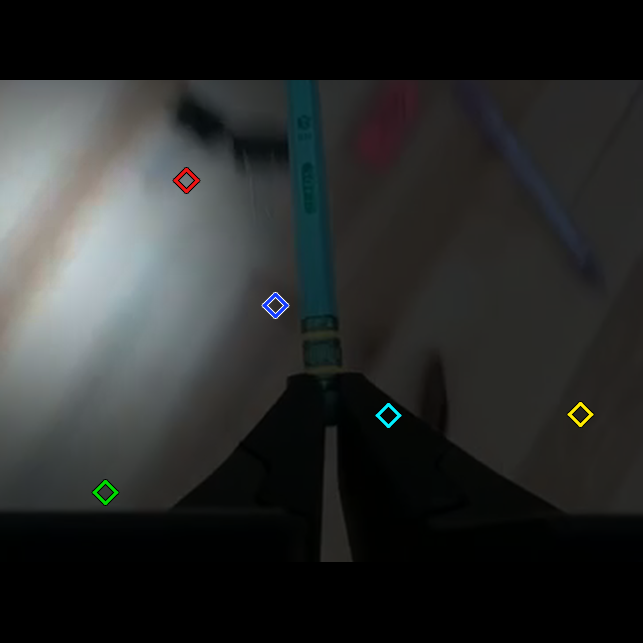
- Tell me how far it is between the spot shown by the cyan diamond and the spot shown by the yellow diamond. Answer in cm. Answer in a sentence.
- The vector from the spot shown by the cyan diamond to the spot shown by the yellow diamond has a length of 25.2 cm.
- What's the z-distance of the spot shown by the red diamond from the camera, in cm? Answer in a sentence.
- The range from the camera to the spot shown by the red diamond is 30.9 cm.
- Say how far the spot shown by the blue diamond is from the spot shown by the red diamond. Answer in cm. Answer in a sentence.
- In the real scene, the spot shown by the blue diamond and the spot shown by the red diamond are separated by 8.5 cm, point to point.
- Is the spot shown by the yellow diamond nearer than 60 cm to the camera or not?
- yes
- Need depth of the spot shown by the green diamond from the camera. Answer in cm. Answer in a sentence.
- Relative to the camera, the spot shown by the green diamond sits at a depth of 29.0 cm.
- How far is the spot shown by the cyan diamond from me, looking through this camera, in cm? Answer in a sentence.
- In camera coordinates, the spot shown by the cyan diamond has a depth of 8.7 cm.
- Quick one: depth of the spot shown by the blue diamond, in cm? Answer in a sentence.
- The range from the camera to the spot shown by the blue diamond is 30.4 cm.
